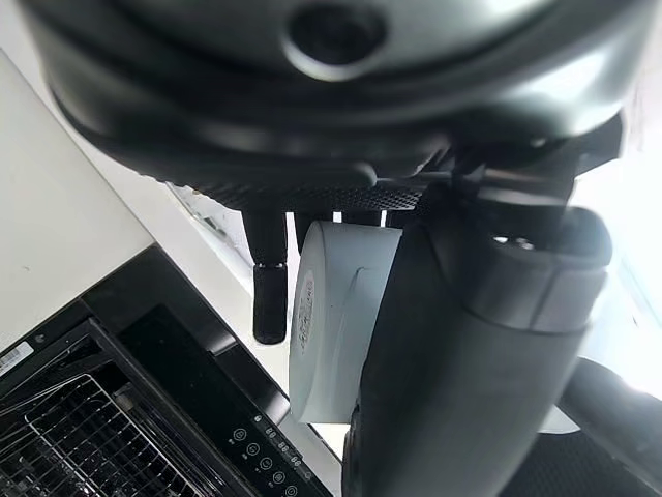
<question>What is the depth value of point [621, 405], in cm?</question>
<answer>8.3 centimetres</answer>
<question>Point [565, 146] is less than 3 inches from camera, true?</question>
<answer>Yes</answer>
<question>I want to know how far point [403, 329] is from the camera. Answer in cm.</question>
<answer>6.8 centimetres</answer>
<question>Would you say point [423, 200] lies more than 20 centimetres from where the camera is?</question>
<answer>No</answer>
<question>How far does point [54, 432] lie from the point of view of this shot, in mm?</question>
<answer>343 millimetres</answer>
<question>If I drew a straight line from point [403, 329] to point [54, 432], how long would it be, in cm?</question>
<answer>46.9 centimetres</answer>
